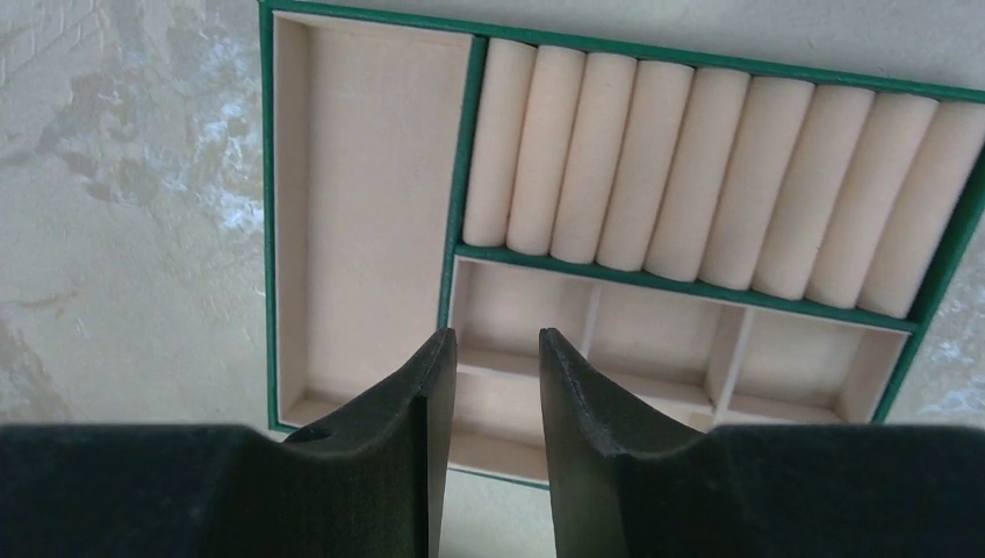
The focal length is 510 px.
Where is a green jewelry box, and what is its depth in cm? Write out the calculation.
Position in the image: (730, 355)
Opposite edges: (266, 222), (936, 306)
Span in the image = sqrt((936 - 266)**2 + (306 - 222)**2) = 675 px
True span ~ 21.4 cm
Depth = focal length * true span / span in the image = 510 * 21.4 / 675 = 16.2 cm
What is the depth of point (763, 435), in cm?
3.4
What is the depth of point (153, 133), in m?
0.192
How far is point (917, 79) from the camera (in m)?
0.151
